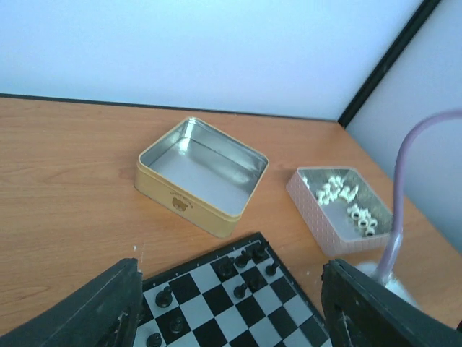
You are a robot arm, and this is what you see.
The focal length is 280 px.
> Are the gripper fingertips closer than 10 cm to the board @ (275, 314)? Format: JSON
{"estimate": false}
> Need to align with the black pawn @ (240, 290): what's my horizontal and vertical correction (centimeters)? A rough figure will do. Format: JSON Positive means right and down.
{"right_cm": 1, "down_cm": 22}
> What's the approach distance from the fingertips to the gold tin @ (198, 171) (centimeters)? A rough figure will do. Format: JSON
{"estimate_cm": 41}
> Left/right offset of the gold tin @ (198, 171) with respect to the end effector (centimeters)? A rough figure will do. Format: JSON Use signs: + is right.
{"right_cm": -6}
> How far past the fingertips, in the pointing direction, is the black pawn @ (240, 290) (centimeters)? A rough figure will do. Format: JSON
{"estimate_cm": 20}
